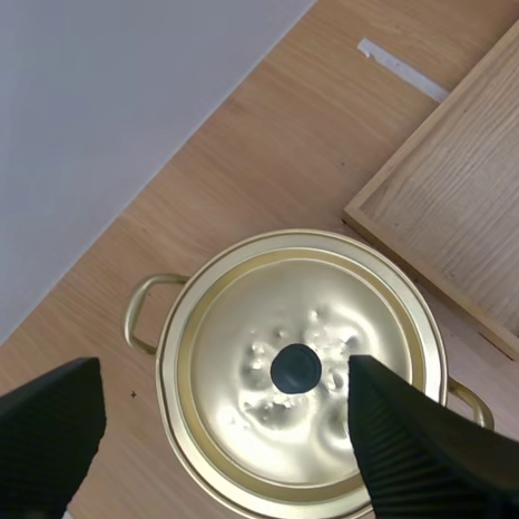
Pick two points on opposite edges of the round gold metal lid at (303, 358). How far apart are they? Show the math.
Real size: about 17.1 cm
Edge pixels: (210, 492), (378, 254)
Size in pixels = sqrt((378 - 210)^2 + (492 - 254)^2) = 291 px
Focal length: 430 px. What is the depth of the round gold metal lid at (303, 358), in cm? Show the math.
Depth = focal length * real size / size in pixels = 430 * 17.1 / 291 = 25.3 cm
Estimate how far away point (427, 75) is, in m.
0.350
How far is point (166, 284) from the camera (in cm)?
35.2
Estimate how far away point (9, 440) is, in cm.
7.7
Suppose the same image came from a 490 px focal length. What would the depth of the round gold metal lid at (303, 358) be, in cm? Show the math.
Depth = focal length * real size / size in pixels = 490 * 17.1 / 291 = 28.8 cm
